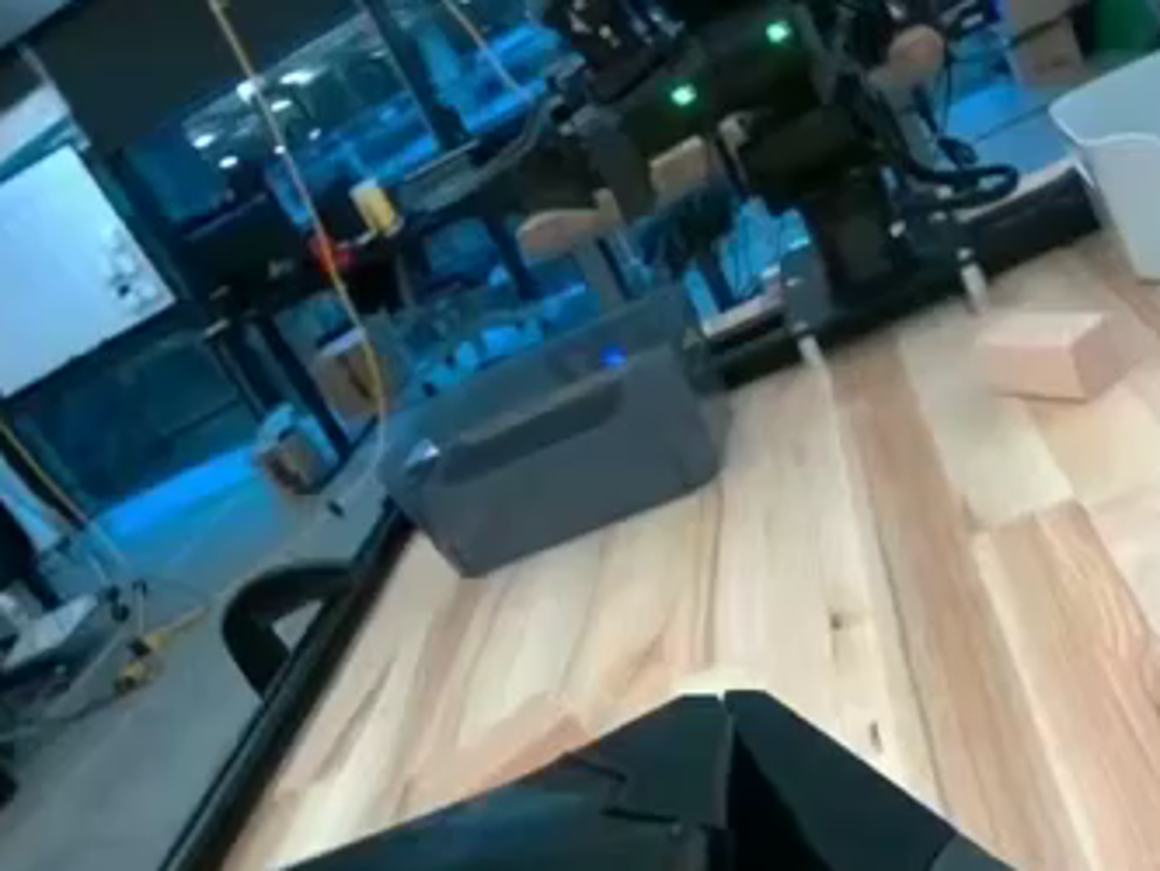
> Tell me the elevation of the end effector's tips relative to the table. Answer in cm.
about 17.6 cm
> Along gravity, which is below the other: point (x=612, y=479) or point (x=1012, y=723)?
point (x=1012, y=723)
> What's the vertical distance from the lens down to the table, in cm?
about 23.8 cm
